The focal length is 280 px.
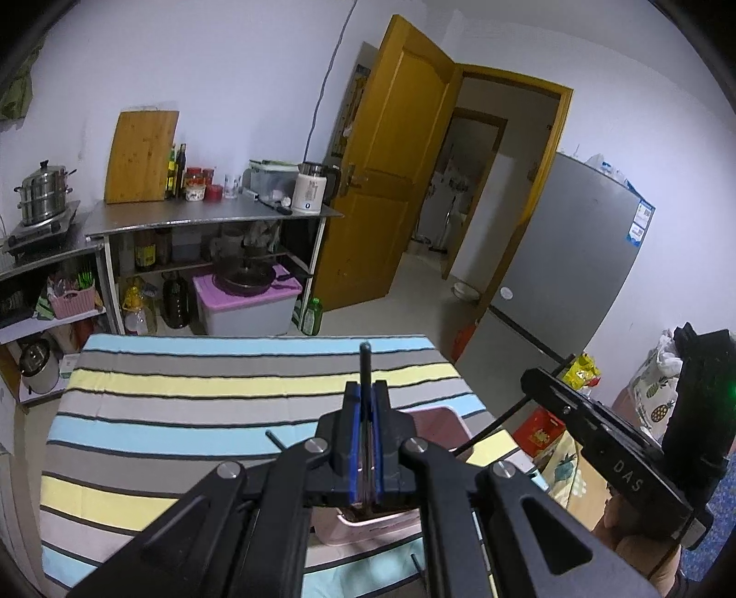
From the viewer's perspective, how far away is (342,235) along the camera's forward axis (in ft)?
5.341

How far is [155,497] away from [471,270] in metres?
3.198

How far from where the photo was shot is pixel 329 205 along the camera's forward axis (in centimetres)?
145.6

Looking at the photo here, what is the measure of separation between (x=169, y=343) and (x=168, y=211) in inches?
31.35

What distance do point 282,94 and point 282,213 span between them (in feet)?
2.482

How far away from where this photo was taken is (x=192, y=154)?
1036 millimetres

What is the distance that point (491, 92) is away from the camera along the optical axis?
215.2 cm

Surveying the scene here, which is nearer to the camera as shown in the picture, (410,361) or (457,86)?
(410,361)

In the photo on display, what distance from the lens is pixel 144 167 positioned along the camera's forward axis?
0.855 meters

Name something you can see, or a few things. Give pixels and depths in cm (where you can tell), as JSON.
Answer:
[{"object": "steel shelf", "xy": [212, 221], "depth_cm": 92.7}, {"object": "loose chopstick", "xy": [276, 439]}, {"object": "kettle", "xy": [311, 193], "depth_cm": 119.6}, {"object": "open yellow door", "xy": [391, 161], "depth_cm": 153.5}, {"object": "grey fridge", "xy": [566, 258], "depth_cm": 91.1}, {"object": "striped table", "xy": [184, 414], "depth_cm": 31.9}]

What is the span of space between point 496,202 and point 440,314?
1.383 meters

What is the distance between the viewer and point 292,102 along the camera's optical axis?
3.978 ft

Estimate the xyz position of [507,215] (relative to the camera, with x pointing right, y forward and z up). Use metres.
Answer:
(1.468, 2.513, 1.028)

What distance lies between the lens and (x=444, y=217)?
3931 mm

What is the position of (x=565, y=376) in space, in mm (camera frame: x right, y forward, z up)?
(1019, 1144, -306)

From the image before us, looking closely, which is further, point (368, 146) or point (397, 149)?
point (397, 149)

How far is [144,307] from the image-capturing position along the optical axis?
1.073 m

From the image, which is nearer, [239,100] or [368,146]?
[239,100]
